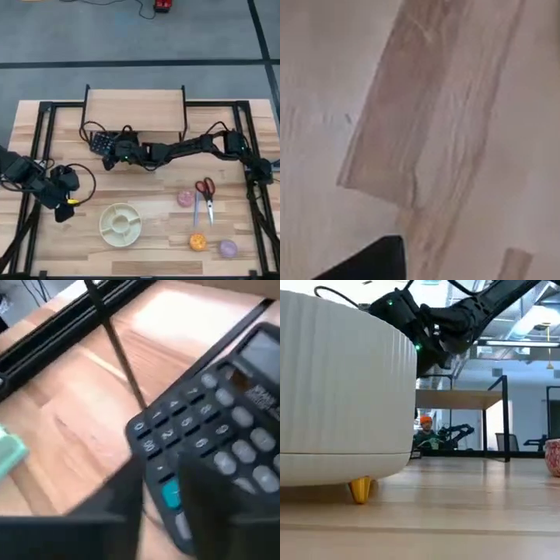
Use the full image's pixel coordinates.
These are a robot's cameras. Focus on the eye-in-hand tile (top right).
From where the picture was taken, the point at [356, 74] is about 27cm away.
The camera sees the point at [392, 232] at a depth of 26cm.
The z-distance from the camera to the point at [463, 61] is 27cm.
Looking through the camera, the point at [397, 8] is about 27cm away.
